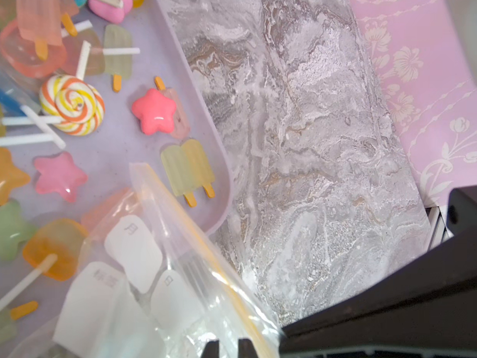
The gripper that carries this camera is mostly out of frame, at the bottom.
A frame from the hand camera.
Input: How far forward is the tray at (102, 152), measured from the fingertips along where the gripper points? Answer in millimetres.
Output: Around 66 millimetres to go.
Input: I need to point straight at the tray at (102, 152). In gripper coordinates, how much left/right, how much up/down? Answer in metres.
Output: It's 0.064 metres to the left and 0.050 metres up.
